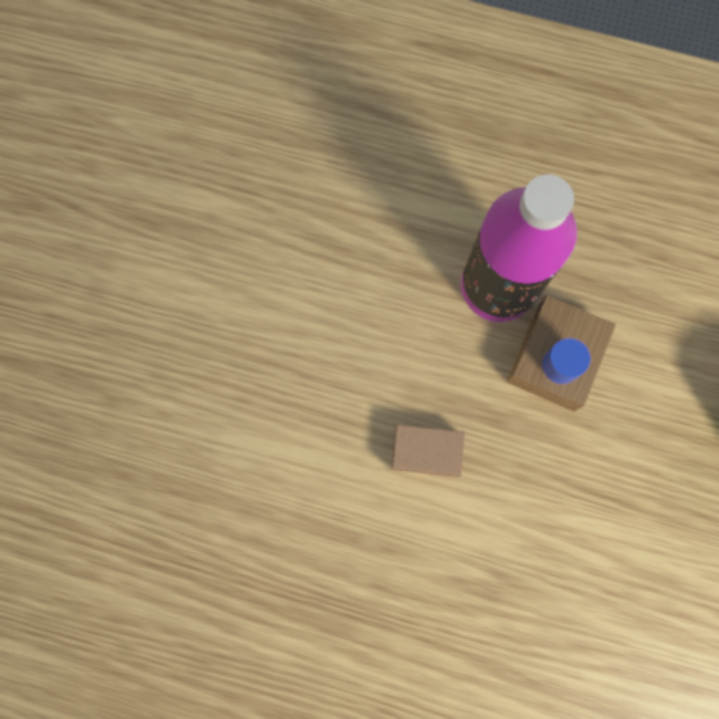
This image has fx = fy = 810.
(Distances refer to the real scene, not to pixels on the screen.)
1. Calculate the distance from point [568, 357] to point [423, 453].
0.128 m
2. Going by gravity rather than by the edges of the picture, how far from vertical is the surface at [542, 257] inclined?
27 degrees
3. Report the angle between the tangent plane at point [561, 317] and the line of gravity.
90 degrees
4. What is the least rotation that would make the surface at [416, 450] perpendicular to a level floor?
90 degrees
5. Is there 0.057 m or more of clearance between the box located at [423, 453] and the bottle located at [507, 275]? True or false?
true
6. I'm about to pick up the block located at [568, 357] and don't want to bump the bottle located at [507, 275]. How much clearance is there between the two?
0.004 m
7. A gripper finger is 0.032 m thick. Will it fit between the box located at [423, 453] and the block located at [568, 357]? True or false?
true
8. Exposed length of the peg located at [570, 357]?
0.028 m
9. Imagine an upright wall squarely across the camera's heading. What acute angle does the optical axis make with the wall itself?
12 degrees
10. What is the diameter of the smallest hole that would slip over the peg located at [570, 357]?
0.029 m
